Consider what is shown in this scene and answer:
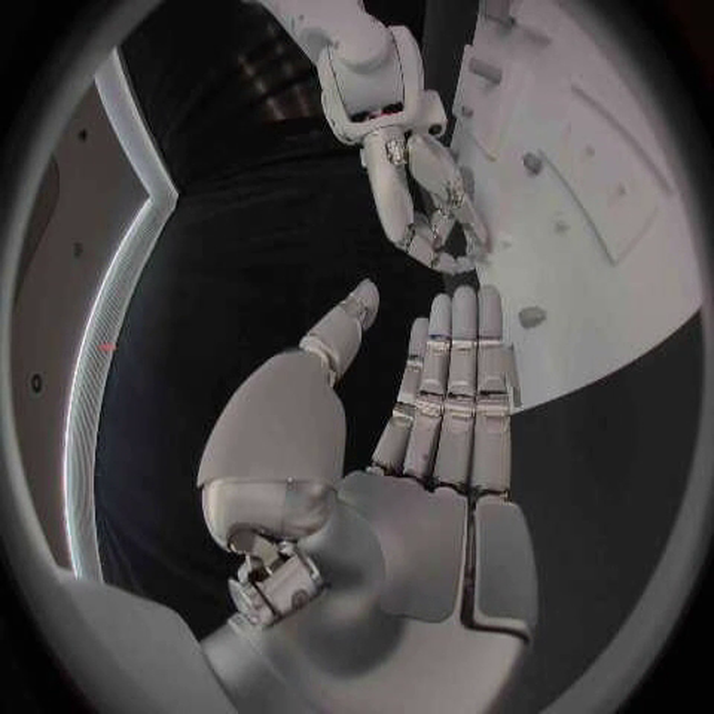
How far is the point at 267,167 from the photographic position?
1.081 metres

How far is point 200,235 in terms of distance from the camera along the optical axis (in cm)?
84.5

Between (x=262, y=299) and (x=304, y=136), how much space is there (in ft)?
3.389

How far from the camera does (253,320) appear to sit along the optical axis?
0.657 metres

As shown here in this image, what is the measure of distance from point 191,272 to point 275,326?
60.4 centimetres

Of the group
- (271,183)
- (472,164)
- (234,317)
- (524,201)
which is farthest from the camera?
(271,183)

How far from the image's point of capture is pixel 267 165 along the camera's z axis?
1.085 metres

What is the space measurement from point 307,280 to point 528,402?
2.416 feet

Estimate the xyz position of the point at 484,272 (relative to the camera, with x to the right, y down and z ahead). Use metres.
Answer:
(0.161, -0.090, 0.228)

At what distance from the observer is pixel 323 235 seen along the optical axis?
32.61 inches

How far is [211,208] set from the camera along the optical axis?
929mm

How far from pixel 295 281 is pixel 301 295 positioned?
0.065 m

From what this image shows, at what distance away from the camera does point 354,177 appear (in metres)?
1.033

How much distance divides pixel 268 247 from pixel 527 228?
3.021ft

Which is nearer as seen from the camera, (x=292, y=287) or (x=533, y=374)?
(x=533, y=374)

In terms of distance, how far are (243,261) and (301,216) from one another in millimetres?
331

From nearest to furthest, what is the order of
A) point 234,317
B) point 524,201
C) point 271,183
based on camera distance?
point 524,201, point 234,317, point 271,183

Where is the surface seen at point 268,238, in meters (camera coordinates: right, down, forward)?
(-0.431, -0.445, 0.820)

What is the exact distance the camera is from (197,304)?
0.682m

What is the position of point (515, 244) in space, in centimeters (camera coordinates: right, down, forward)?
(16.3, -9.7, 16.5)

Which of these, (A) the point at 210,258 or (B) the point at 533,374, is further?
(A) the point at 210,258

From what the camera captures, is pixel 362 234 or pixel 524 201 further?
pixel 362 234

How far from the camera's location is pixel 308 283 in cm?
72.7
